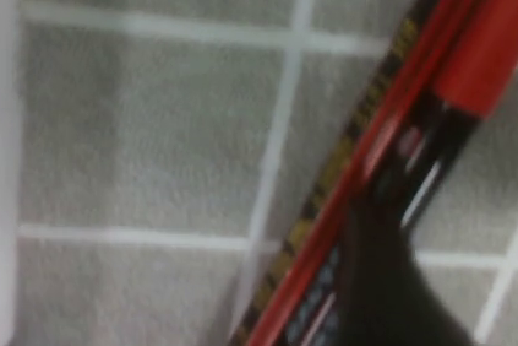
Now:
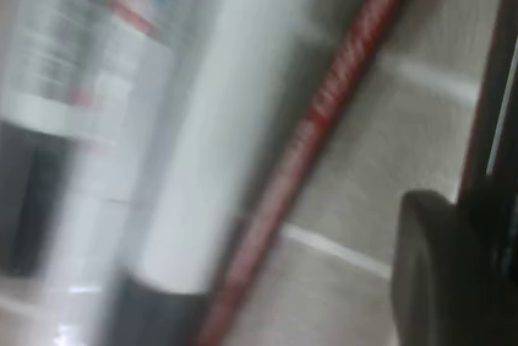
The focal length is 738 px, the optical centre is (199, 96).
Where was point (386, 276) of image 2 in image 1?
[221, 252]
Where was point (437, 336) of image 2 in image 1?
on the gripper
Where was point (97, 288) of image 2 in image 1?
out of view
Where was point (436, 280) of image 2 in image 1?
on the gripper
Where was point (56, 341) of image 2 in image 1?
out of view
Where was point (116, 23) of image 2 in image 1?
out of view
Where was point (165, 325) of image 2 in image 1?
out of view
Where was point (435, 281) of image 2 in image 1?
on the gripper
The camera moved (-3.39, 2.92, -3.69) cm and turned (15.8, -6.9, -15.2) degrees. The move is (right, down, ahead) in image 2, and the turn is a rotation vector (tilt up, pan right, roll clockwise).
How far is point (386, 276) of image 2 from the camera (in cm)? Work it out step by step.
Match in image 1: (221, 252)
Lens distortion: small
Without the rotation = (221, 252) rotated by (-15.8, 6.9, 15.2) degrees = (241, 497)
Shift in y = 497 - 276 = 221 px
Pixels from centre = 497 - 96 = 401 px
Depth = (focal length * move down - pixels from centre * move ahead) / shift = (738 * 2.92 - 401 * (-3.69)) / 221 = (2154.96 - (-1479.69)) / 221 = 3634.65 / 221 = 16.4 cm
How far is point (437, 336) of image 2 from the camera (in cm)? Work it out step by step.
Match in image 1: it moves with the camera, so can't triangulate
Estimated depth: about 7.7 cm
